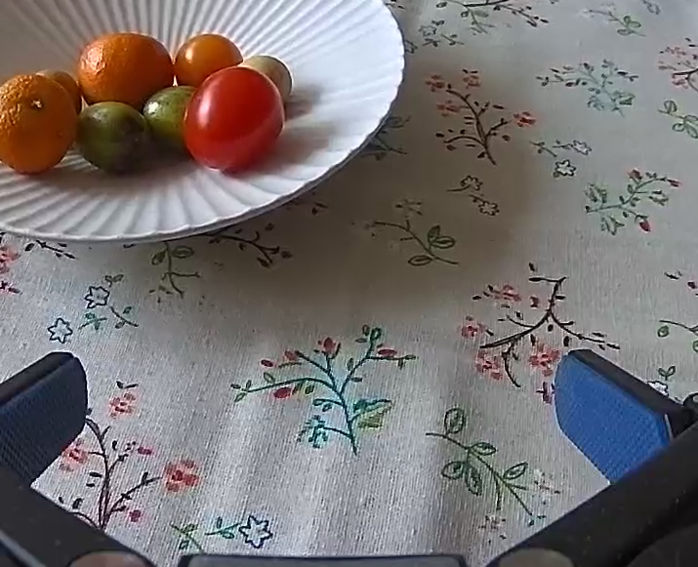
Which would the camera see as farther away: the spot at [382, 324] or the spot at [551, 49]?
the spot at [551, 49]

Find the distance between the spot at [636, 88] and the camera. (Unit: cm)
33.9 cm

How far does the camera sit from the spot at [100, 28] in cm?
31.7 cm

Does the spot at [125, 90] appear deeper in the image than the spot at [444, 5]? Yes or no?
no

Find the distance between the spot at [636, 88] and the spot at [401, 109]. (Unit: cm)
12.7 cm

